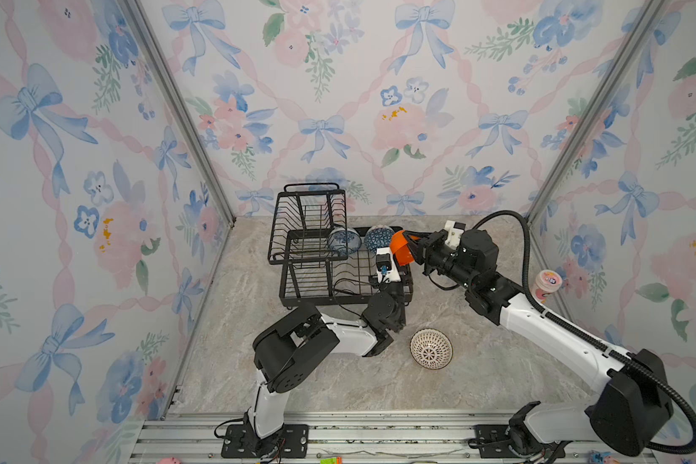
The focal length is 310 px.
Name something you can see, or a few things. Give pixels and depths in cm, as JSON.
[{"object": "blue floral bowl", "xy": [343, 241], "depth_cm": 111.4}, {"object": "pink yogurt cup", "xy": [548, 281], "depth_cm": 91.9}]
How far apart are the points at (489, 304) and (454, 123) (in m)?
0.63
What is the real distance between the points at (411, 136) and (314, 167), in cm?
34.2
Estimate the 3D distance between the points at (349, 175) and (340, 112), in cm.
23.0
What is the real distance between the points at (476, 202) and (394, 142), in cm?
41.5
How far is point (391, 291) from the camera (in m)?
0.73
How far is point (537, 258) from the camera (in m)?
1.12
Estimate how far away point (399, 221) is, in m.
1.22
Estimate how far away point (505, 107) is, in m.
0.93
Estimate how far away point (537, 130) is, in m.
0.98
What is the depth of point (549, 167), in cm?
107.2
